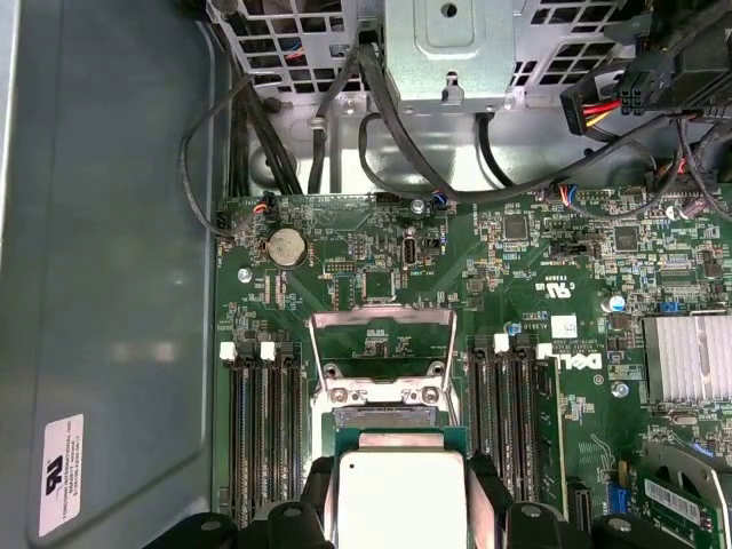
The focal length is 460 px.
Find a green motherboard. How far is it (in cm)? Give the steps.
Position in the image: (542, 283)
Edges: (217, 360), (646, 360)
Span in pixels = 646 - 217 = 429 px
Physical span ≈ 22.0 cm
Depth = focal length × physical span / span in pixels = 460 × 22.0 / 429 = 23.6 cm
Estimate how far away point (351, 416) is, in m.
0.230
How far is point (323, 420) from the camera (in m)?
0.234
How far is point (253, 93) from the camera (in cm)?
25.8
